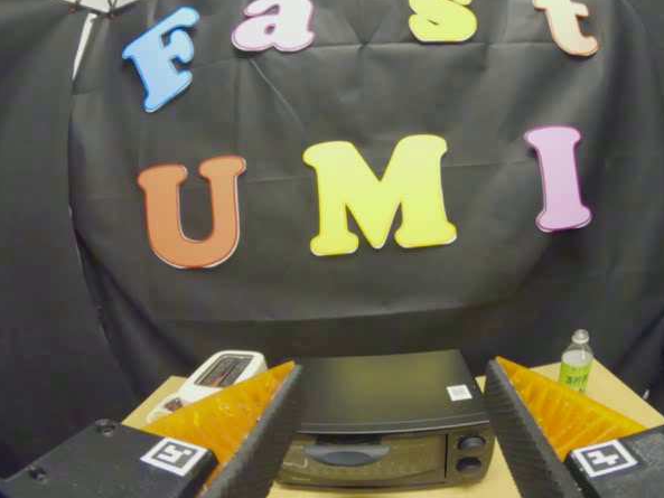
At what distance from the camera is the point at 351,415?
448mm

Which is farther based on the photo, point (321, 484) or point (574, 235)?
point (574, 235)

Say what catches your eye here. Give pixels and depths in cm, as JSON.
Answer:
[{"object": "handle", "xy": [344, 454], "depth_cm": 37.3}, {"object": "green-labelled bottle", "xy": [574, 362], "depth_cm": 50.2}, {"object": "toaster oven", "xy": [387, 422], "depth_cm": 42.1}, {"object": "white appliance", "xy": [221, 372], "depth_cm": 64.6}]

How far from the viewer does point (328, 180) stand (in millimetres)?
851

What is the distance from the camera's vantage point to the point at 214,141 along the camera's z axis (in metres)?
0.869

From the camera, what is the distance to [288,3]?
32.10 inches

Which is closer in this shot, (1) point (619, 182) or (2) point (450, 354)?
(2) point (450, 354)

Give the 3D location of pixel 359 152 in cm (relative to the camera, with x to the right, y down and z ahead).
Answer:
(6.3, -26.6, 84.2)

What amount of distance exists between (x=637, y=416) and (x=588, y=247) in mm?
538

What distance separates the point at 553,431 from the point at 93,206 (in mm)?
1129

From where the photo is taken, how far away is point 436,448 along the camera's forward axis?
38.7 cm

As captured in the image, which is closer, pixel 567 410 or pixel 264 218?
pixel 567 410

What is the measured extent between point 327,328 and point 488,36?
1010mm

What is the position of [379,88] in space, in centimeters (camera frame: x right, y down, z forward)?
(10.4, -46.2, 82.3)

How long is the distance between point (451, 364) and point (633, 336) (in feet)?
2.358

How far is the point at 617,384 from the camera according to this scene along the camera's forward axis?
1.771 ft

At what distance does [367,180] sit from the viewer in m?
0.842

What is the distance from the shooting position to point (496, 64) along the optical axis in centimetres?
77.9
